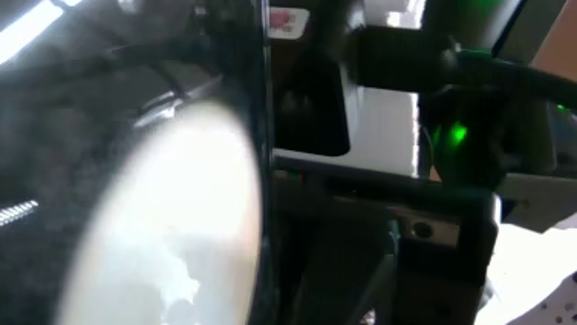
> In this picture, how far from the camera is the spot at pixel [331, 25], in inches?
Close to 4 inches.
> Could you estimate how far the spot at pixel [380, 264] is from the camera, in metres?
The depth is 0.13 metres.
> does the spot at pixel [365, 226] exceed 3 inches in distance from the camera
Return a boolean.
True
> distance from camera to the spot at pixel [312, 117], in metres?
Approximately 0.12 metres.
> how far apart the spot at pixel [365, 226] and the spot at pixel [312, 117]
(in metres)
~0.03 metres
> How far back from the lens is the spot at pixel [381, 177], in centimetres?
Close to 15 centimetres.
